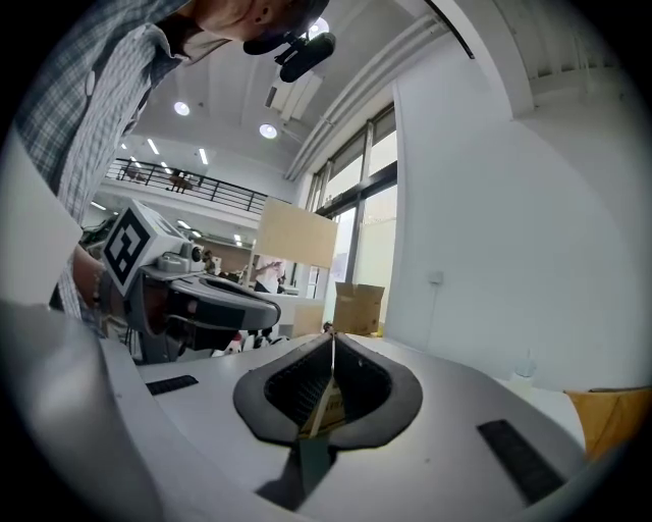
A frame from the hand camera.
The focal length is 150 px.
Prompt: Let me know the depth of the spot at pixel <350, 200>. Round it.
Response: About 235 centimeters from the camera.

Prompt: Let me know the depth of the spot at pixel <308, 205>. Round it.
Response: About 431 centimeters from the camera.

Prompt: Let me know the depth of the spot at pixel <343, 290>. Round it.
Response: About 120 centimeters from the camera.

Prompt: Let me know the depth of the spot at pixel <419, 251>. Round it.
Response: About 103 centimeters from the camera.

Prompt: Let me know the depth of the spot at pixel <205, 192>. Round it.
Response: About 370 centimeters from the camera.

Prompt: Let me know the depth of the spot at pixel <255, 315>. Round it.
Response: About 12 centimeters from the camera.

